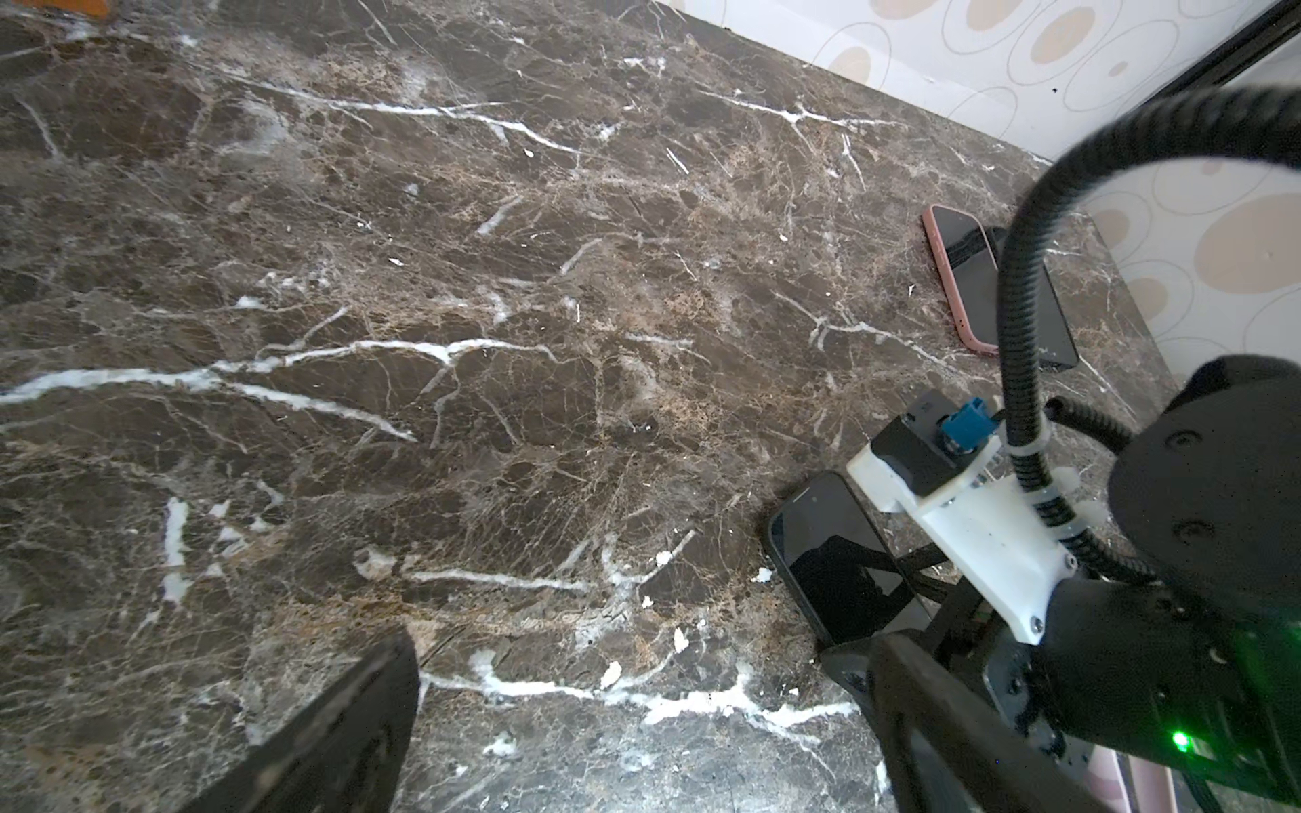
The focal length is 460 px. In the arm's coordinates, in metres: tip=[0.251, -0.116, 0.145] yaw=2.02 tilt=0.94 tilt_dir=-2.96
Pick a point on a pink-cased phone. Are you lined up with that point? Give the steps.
Pink-cased phone: at (973, 343)
Where the gripper would land if lowered vertically: (539, 648)
Offset right in the image ≈ 0.361 m
Offset up in the image ≈ 0.221 m
Image right, in the arm's axes = (cos(yaw), sin(yaw)) = (cos(2.02), sin(2.02)) = (-0.434, 0.901)
Image up, in the arm's axes = (-sin(yaw), cos(yaw)) = (-0.901, -0.434)
Move = offset right * image right + offset up * image up = 0.361 * (-0.434, 0.901) + 0.221 * (-0.901, -0.434) = (-0.356, 0.229) m
Target = tip + move = (0.251, -0.116) + (-0.356, 0.229) = (-0.105, 0.113) m
Distance to move = sqrt((-0.356)^2 + 0.229^2) = 0.423 m
Lined up (within 0.02 m)? 0.423 >= 0.02, so no
